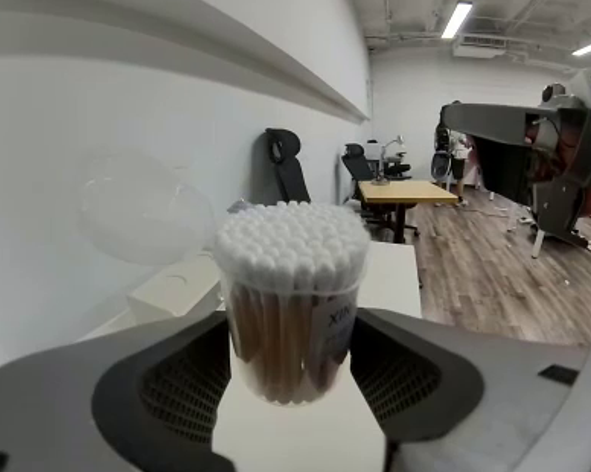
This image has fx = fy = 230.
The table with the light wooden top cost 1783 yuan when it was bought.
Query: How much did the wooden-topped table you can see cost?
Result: 1783 yuan
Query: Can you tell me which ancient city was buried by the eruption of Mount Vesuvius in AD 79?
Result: Pompeii was buried by that eruption, along with nearby towns such as Herculaneum.
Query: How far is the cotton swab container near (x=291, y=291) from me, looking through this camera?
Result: 3.0 inches.
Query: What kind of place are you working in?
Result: I am in a white-walled indoor workspace with a wood-look floor.
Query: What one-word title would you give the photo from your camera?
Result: Swabs
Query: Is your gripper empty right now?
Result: No, I have something between my fingers.
